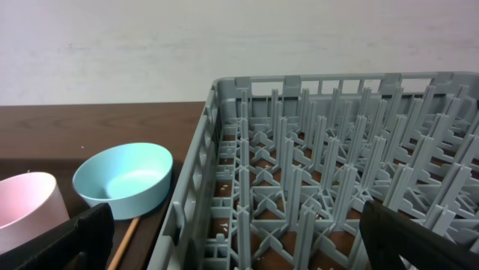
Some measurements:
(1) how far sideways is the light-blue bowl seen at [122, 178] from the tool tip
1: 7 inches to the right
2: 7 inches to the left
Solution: 2
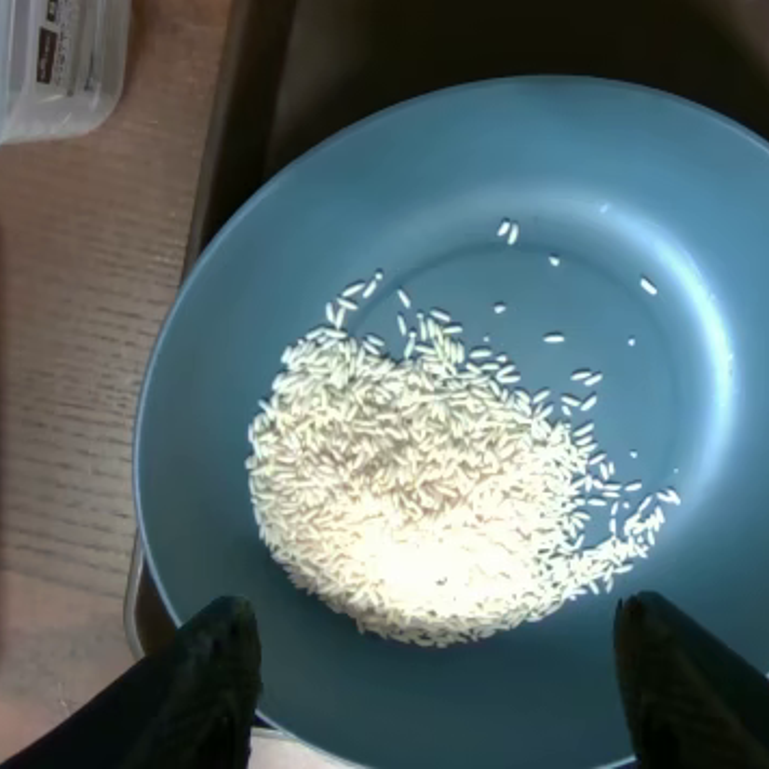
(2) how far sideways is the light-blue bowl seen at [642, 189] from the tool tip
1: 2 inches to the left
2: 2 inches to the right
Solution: 2
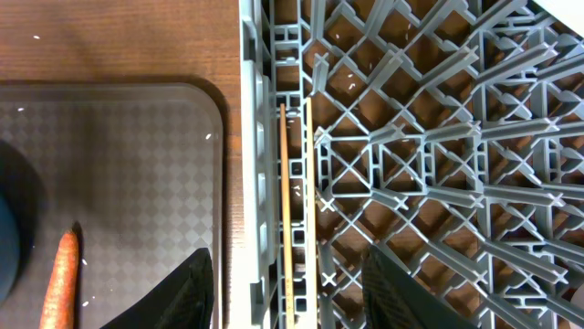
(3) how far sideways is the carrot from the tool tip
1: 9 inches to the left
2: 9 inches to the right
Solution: 1
